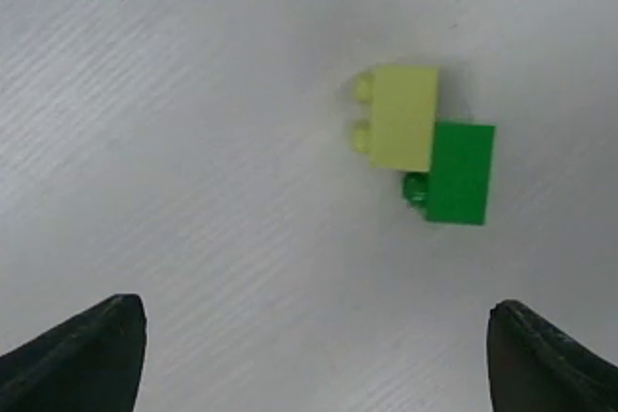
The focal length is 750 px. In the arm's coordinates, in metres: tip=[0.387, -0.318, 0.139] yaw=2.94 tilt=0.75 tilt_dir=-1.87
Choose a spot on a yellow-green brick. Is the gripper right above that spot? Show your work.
Yellow-green brick: at (399, 113)
Spot straight below the gripper: (296, 233)
Error right in the image ≈ 0.030 m
Error up in the image ≈ 0.041 m
Image right, in the arm's axes = (cos(yaw), sin(yaw)) = (cos(2.94), sin(2.94)) = (-0.980, 0.200)
Image up, in the arm's axes = (-sin(yaw), cos(yaw)) = (-0.200, -0.980)
Move = error right × image right + error up × image up = 0.030 × (-0.980, 0.200) + 0.041 × (-0.200, -0.980) = (-0.038, -0.034) m
Target = tip + move = (0.387, -0.318) + (-0.038, -0.034) = (0.349, -0.352) m
Distance to move = √((-0.038)² + (-0.034)²) = 0.051 m
Lined up (within 0.02 m)? 0.051 ≥ 0.02, so no
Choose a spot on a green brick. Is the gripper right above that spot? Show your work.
Green brick: at (460, 172)
Spot straight below the gripper: (296, 233)
Error right in the image ≈ 0.049 m
Error up in the image ≈ 0.023 m
Image right, in the arm's axes = (cos(yaw), sin(yaw)) = (cos(2.94), sin(2.94)) = (-0.980, 0.200)
Image up, in the arm's axes = (-sin(yaw), cos(yaw)) = (-0.200, -0.980)
Move = error right × image right + error up × image up = 0.049 × (-0.980, 0.200) + 0.023 × (-0.200, -0.980) = (-0.053, -0.013) m
Target = tip + move = (0.387, -0.318) + (-0.053, -0.013) = (0.334, -0.331) m
Distance to move = √((-0.053)² + (-0.013)²) = 0.055 m
Lined up (within 0.02 m)? 0.055 ≥ 0.02, so no
